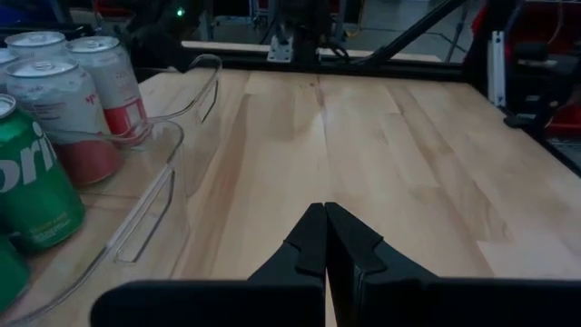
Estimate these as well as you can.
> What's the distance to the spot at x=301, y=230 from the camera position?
8.1 centimetres
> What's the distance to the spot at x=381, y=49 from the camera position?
62.8 centimetres
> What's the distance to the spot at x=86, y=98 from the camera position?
27.8 centimetres
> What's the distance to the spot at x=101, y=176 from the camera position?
31.7 centimetres
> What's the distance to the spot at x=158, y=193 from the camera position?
32.3 centimetres
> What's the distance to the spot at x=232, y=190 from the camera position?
33.7 centimetres
